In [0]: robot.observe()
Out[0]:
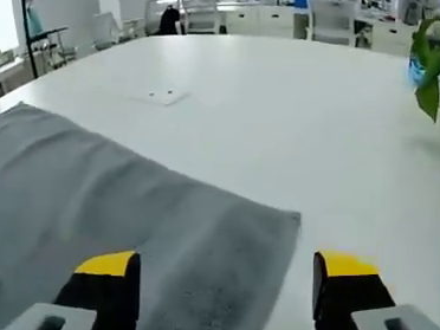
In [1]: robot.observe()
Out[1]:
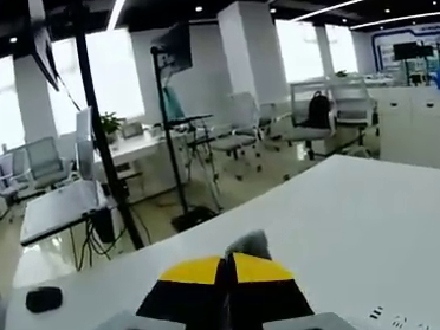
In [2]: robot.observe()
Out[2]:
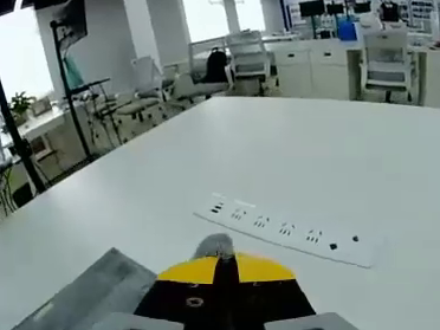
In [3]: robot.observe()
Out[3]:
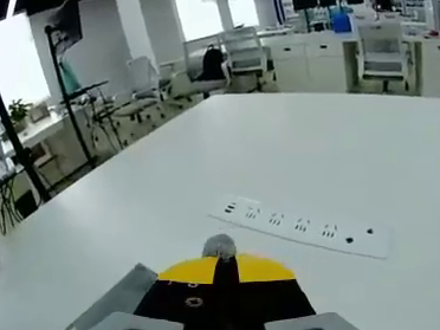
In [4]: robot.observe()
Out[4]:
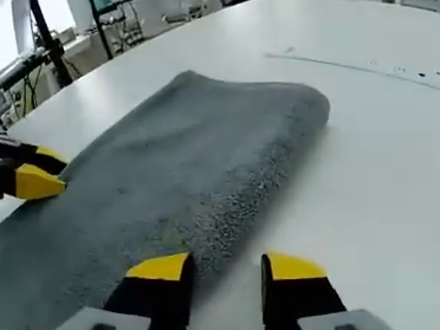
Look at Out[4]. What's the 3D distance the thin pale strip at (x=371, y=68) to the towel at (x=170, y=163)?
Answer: about 10.4 inches
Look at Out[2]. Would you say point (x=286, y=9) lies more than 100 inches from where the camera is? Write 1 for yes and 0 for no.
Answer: 1
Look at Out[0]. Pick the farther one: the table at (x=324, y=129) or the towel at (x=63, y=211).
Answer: the table
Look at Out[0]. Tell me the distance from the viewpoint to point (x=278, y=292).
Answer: about 5.4 inches
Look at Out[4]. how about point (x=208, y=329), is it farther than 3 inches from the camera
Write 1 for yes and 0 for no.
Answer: 1
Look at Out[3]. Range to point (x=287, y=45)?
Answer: about 92.7 inches
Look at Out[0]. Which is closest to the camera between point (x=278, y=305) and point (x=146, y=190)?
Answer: point (x=278, y=305)
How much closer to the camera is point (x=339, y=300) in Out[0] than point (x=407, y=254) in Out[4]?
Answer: 1.4 inches
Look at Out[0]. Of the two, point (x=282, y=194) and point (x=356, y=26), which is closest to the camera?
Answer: point (x=282, y=194)
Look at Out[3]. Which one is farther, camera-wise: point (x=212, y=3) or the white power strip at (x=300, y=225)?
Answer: point (x=212, y=3)
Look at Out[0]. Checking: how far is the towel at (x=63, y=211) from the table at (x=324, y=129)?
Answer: about 11.7 inches
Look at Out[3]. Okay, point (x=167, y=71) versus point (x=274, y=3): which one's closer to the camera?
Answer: point (x=167, y=71)
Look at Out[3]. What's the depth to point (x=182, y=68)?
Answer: about 134.0 inches
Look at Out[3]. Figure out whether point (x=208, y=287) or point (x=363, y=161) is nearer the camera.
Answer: point (x=208, y=287)
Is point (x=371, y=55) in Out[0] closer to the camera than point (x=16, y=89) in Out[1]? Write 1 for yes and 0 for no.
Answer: 1
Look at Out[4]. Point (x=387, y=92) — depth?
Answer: about 8.3 inches
